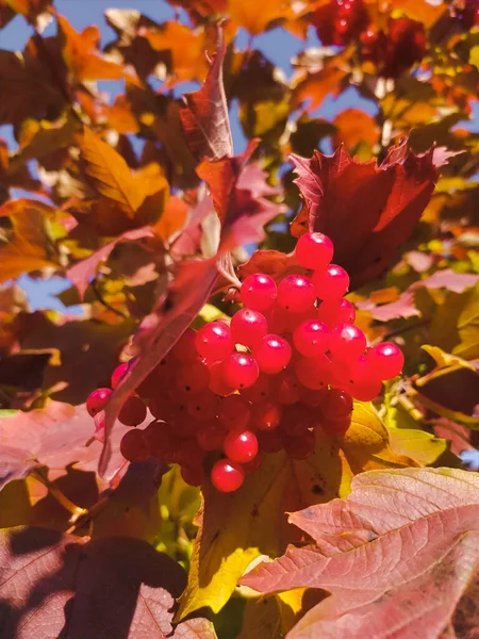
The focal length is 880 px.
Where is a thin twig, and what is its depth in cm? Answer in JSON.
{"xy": [59, 494], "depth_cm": 25.7}
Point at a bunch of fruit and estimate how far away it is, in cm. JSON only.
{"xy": [259, 376], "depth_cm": 21.9}
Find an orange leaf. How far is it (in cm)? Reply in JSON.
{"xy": [354, 128], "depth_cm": 43.5}
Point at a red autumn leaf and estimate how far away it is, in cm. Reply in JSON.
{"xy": [195, 275], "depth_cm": 18.1}
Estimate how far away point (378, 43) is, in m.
0.39
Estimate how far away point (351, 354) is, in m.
0.22
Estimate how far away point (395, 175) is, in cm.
23.3
